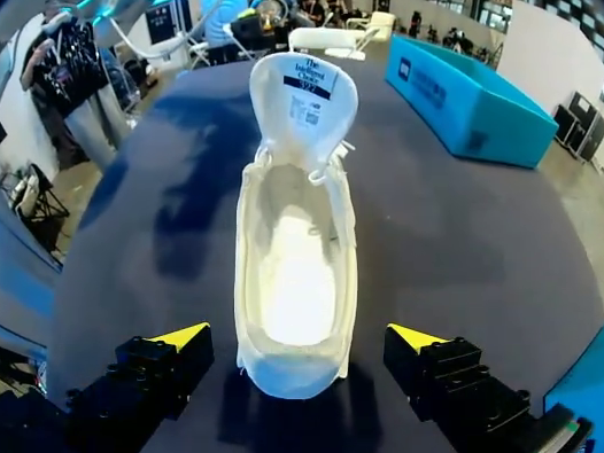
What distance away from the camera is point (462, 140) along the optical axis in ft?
1.068

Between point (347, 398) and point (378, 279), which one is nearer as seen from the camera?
point (347, 398)

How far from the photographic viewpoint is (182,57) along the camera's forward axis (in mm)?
2994

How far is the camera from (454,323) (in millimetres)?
194

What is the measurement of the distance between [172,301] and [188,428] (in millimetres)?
129

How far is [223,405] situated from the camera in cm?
15.6

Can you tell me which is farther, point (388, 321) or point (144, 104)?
point (144, 104)

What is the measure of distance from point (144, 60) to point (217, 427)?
438.4 centimetres

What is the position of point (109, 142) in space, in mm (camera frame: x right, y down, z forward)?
(-1377, -632, 1257)

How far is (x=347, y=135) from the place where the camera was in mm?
372

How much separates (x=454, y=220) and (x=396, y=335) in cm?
24.4

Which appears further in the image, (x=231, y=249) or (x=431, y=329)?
(x=231, y=249)

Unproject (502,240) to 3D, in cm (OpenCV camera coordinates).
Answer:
(28.1, 1.4, 25.2)

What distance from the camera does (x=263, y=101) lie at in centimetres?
14.6

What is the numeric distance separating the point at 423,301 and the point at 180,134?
1.520 ft

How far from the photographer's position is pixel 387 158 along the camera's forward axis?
338 millimetres

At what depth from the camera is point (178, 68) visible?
10.260ft
